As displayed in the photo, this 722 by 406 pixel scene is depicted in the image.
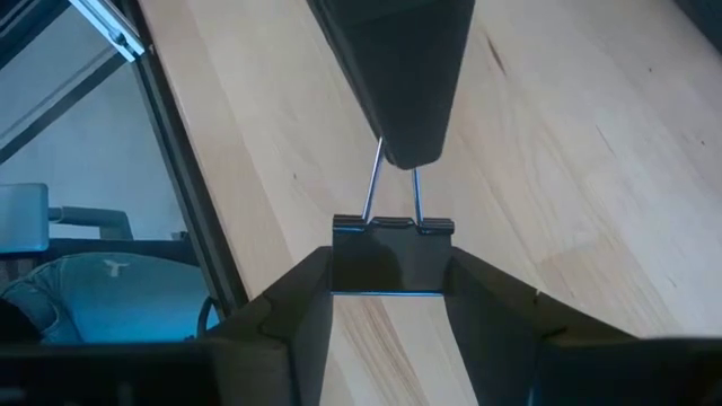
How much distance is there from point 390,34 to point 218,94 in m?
0.266

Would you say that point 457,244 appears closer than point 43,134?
Yes

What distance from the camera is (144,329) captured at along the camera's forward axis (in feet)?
1.693

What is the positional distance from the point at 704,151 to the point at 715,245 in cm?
4.8

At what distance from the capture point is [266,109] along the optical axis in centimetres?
27.8

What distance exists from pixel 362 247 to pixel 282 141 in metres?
0.193

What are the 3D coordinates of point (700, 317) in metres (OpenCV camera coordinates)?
(0.170, 0.058, 0.182)

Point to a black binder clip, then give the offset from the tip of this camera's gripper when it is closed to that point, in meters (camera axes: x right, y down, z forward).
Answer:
[393,254], offset (-0.002, -0.005, -0.012)

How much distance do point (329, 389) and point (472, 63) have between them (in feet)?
0.762

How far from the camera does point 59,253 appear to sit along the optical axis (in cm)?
57.5

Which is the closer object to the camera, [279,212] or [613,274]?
[613,274]

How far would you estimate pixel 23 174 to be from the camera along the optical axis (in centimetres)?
153.7

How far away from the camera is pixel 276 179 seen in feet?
0.889

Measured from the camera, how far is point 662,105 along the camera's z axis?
194 millimetres

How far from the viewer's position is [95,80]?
56.78 inches

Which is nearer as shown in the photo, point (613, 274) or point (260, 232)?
point (613, 274)

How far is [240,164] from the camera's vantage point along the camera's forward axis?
11.14 inches

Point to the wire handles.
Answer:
(371, 185)

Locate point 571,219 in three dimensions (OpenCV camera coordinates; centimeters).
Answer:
(11.9, 1.0, 20.4)
